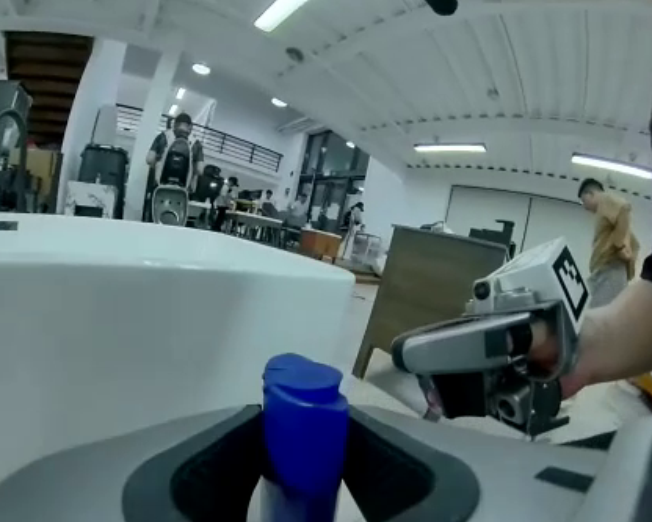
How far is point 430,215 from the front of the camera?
5188 mm

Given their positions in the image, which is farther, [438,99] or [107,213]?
[438,99]

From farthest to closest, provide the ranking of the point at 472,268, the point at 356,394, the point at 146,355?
the point at 356,394
the point at 472,268
the point at 146,355

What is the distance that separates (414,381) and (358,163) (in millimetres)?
5587

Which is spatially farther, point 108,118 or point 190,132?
point 108,118

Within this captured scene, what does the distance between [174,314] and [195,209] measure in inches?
110.09

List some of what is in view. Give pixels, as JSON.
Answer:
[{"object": "bathtub wall", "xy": [27, 340]}, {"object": "bottle", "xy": [301, 488]}]

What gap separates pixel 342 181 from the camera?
604.4cm

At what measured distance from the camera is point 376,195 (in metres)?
5.910

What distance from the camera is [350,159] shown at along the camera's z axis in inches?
233.07

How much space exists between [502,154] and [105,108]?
262.99 inches

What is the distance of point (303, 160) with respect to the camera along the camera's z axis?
6.560 metres

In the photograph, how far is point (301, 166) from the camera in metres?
6.559

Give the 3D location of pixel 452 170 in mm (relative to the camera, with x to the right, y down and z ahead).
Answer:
(2788, -2028, 4918)

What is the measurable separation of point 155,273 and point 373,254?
578.9 centimetres

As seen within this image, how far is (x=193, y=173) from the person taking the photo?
6.828 feet

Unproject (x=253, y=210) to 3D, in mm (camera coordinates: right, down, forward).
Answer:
(-1156, -825, 3684)

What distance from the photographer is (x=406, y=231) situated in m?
1.026
